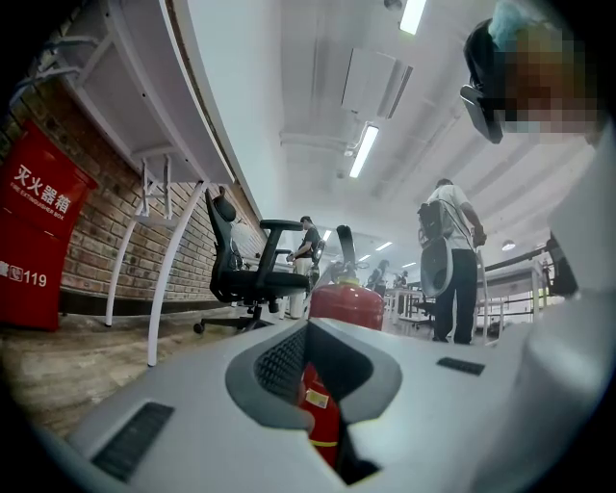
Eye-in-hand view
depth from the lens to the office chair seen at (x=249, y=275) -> 26.7 in
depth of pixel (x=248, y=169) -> 55.4 in
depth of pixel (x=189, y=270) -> 38.3 in
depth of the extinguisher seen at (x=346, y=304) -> 7.5 in
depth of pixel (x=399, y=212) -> 149.0 in
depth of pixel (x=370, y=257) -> 176.6 in
